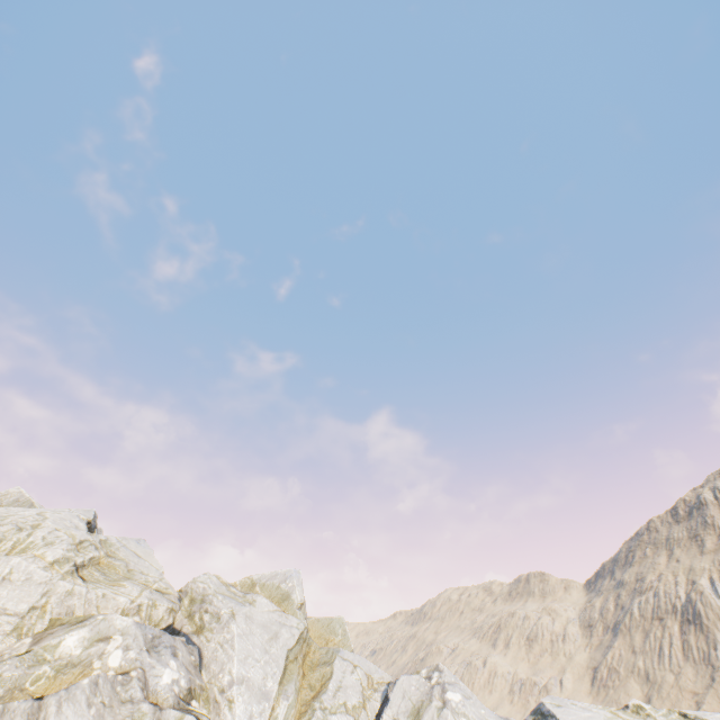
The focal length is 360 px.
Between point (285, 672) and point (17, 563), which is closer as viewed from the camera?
point (17, 563)

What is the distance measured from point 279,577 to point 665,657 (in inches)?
2654

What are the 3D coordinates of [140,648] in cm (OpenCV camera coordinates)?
(-933, 1224, 1527)

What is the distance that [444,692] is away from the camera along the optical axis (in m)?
16.7

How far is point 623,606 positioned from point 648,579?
729cm

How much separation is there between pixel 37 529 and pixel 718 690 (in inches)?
2926

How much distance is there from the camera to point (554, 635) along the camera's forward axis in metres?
77.0

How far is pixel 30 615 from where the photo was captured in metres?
15.3

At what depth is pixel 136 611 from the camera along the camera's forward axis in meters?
17.8

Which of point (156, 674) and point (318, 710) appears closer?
point (156, 674)

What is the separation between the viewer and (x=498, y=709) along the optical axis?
6134 centimetres

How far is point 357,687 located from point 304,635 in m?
3.64

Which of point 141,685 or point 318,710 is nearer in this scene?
point 141,685

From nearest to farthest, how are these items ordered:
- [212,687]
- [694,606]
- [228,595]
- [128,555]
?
[212,687] → [228,595] → [128,555] → [694,606]

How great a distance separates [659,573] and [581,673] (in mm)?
25530

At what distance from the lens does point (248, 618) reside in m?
18.6

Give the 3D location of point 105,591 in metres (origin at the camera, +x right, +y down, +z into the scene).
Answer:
(-12.41, 11.26, 17.53)

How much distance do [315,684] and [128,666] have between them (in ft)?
29.6

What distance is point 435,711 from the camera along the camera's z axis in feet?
51.5

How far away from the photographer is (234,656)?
54.0ft

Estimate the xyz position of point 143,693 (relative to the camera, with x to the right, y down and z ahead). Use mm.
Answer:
(-8398, 12936, 13961)

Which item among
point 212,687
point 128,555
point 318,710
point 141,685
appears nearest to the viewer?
point 141,685

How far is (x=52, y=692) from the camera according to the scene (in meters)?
13.4
